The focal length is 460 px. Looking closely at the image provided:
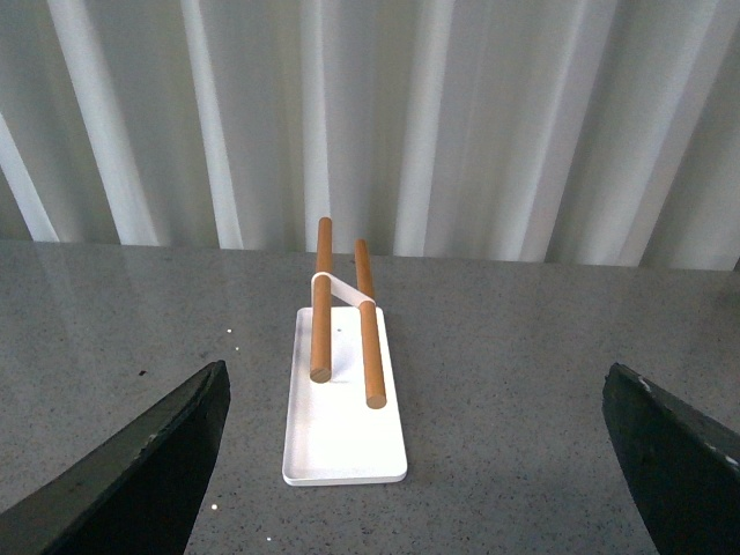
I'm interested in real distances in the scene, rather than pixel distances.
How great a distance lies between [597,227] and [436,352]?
37.4cm

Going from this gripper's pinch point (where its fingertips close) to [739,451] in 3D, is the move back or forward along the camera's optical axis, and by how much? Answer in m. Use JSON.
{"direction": "back", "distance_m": 0.030}

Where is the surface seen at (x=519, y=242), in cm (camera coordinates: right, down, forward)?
(23.5, -6.6, 72.3)

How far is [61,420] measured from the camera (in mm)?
432

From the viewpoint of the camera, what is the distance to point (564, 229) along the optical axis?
2.463 feet

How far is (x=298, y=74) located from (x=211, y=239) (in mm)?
316

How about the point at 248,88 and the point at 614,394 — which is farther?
the point at 248,88

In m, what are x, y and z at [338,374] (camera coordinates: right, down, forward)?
(-0.034, 0.096, 0.493)

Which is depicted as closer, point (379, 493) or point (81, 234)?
point (379, 493)

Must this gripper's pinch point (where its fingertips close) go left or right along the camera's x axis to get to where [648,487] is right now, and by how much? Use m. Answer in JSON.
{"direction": "right", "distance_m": 0.044}

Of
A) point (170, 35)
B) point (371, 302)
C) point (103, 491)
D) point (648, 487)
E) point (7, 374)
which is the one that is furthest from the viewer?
point (170, 35)

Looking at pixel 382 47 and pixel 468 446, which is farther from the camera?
pixel 382 47

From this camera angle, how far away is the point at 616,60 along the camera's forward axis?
59.5 cm

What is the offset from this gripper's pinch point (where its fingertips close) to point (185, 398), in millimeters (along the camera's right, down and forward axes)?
(-42, -1, -18)

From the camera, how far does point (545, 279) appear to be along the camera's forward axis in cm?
69.9

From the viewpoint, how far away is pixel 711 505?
7.2 centimetres

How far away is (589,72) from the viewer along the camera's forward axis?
1.893 ft

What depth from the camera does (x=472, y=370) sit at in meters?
0.51

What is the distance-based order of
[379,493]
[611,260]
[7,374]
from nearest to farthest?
[379,493] < [7,374] < [611,260]

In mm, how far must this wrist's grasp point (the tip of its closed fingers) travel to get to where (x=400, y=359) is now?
430

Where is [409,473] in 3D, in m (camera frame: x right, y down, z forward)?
(0.034, 0.162, 0.394)

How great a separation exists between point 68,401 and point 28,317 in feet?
0.62

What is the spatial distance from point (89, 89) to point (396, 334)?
0.51 m

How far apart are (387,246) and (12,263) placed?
573 mm

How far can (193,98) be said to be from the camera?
2.085 feet

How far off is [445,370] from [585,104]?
397 mm

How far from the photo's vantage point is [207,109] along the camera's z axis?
0.61 metres
